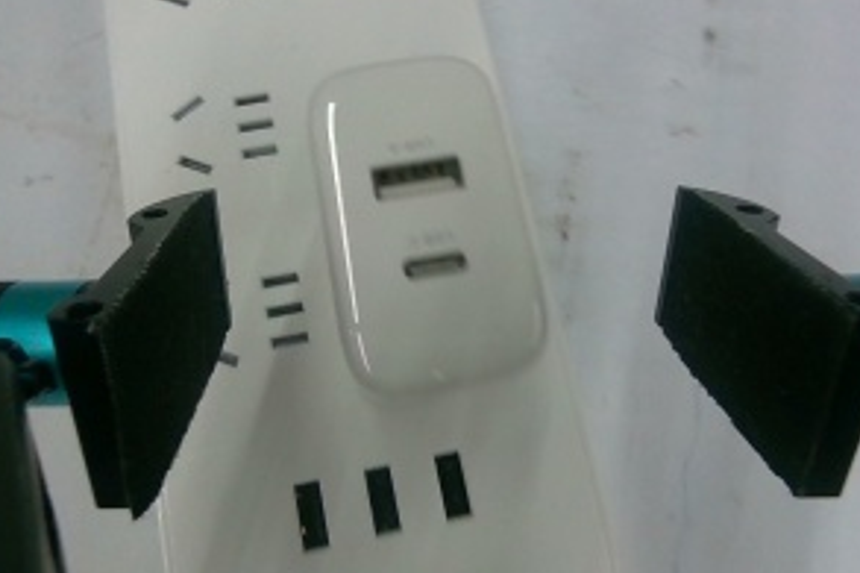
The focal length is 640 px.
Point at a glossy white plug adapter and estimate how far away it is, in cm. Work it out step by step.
Pixel: (438, 301)
Edge pixels: (405, 63), (451, 383)
Apparent size = sqrt((451 - 405)^2 + (383 - 63)^2) = 323 px
Actual size ≈ 7.2 cm
Depth = focal length * actual size / apparent size = 640 * 7.2 / 323 = 14.3 cm
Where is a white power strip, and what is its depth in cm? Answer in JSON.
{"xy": [383, 483], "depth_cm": 12.4}
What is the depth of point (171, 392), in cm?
8.8
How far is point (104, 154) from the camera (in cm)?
16.9
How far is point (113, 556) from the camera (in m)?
0.147
